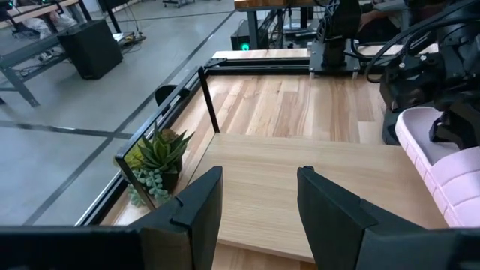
[request] If someone denied that the plant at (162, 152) is farther from the camera than the pink slide, would they be right or wrong?
[reply] wrong
[request] For a person standing where the camera is and facing the same way, which hand, left or right, is nearer to the plant?
[reply] left
[request] If the gripper traveled in a straight line from the camera to each object, which trip would be shorter, the pink slide or the plant?
[reply] the pink slide
[request] For someone facing the camera, would it be right to tell them the pink slide is on their right compared to the plant?
[reply] no
